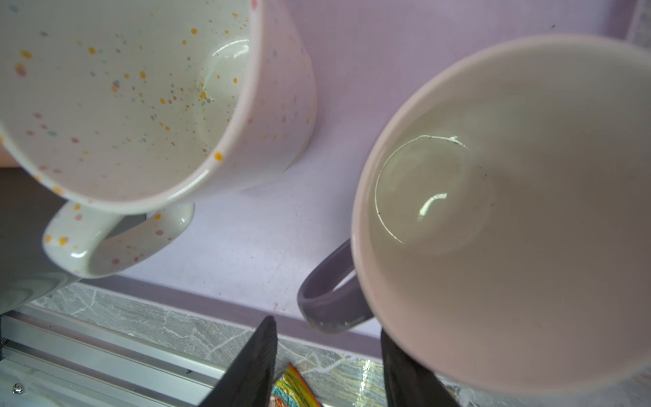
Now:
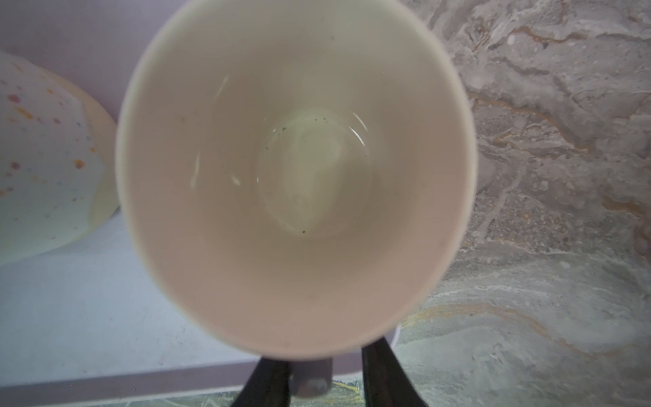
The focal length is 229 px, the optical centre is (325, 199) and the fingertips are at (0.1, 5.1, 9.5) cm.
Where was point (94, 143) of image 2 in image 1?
[313, 100]
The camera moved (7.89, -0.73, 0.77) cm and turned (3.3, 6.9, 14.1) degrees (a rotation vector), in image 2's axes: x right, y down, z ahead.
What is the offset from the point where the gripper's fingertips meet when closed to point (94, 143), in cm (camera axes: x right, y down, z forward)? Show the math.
Same point in image 1: (313, 100)
Lens distortion: small
Without the rotation = (313, 100) rotated by (-3.3, -6.9, -14.1) degrees = (264, 123)
Parallax in x = 264 - 94 = 170 px
Pixels from centre = 264 - 325 = -61 px
Depth = (focal length * move right - pixels from centre * move ahead) / parallax = (229 * 7.89 - (-61) * 0.77) / 170 = (1806.81 - (-46.97)) / 170 = 1853.78 / 170 = 10.9 cm
Right of the camera ~ -11.1 cm
Down from the camera ~ -2.5 cm
From the fingertips = (right, down, depth) - fingertips = (-11.1, -2.5, 10.9) - (0.1, 5.1, 9.5) = (-11.2, -7.6, 1.4) cm
Would the fingertips close on that exact spot? no
